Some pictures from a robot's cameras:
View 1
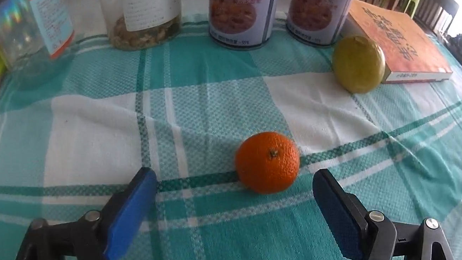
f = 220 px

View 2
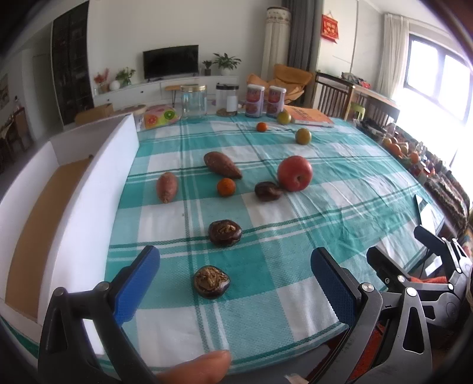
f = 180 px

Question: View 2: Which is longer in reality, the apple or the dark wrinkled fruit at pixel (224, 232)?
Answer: apple

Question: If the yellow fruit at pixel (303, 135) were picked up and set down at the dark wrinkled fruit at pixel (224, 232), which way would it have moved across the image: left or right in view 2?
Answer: left

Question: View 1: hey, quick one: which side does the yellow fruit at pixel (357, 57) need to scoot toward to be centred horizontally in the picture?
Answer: left

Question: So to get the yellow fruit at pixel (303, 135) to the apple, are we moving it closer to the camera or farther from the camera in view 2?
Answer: closer

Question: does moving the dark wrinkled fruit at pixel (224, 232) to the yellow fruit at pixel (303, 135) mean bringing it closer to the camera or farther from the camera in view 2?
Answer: farther

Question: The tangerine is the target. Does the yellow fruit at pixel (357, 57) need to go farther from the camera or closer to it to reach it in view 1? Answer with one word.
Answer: closer

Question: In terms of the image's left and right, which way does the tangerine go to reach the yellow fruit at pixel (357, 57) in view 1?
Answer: right

